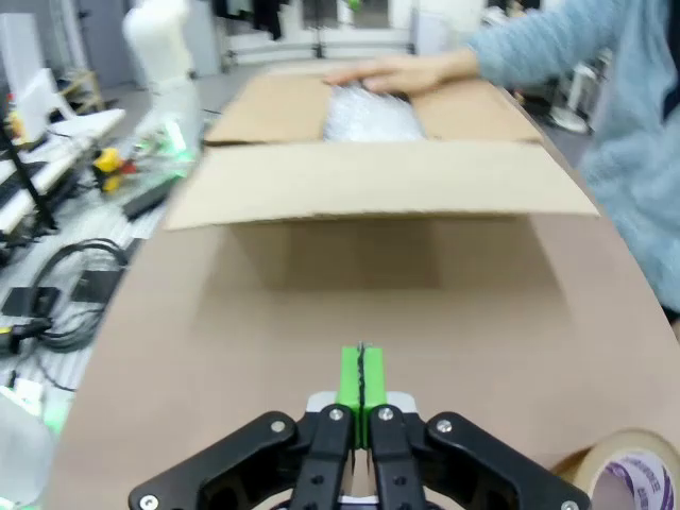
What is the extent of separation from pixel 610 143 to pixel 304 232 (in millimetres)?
437

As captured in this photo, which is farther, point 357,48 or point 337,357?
point 357,48

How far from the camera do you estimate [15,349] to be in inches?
20.50

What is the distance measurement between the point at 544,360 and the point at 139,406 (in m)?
0.33

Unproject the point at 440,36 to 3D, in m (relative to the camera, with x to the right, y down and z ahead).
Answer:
(0.971, -2.022, 2.903)

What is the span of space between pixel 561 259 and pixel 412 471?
12.65 inches

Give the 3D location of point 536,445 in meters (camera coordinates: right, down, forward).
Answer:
(0.138, 0.121, 0.215)

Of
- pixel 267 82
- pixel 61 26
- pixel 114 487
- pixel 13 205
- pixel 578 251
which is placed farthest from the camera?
pixel 61 26

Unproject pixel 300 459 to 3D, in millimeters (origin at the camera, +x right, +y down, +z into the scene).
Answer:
(-8, 51, 93)

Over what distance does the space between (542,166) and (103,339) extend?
437 mm

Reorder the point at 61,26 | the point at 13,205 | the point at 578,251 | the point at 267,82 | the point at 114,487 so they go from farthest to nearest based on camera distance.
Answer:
the point at 61,26 → the point at 13,205 → the point at 267,82 → the point at 578,251 → the point at 114,487

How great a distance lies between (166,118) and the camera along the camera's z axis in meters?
0.79

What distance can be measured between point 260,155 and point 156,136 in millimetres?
663

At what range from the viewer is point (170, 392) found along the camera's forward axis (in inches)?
11.43

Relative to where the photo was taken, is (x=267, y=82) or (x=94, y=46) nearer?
(x=267, y=82)

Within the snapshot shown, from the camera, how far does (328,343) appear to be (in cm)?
30.4

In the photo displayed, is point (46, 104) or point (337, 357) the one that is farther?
point (46, 104)

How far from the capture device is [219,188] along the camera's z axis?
29.3 centimetres

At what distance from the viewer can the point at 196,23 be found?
2783 millimetres

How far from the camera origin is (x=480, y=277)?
12.81 inches

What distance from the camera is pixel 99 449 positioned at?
25.6 centimetres

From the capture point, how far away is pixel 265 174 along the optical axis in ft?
0.98

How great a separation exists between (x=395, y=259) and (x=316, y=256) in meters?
0.08
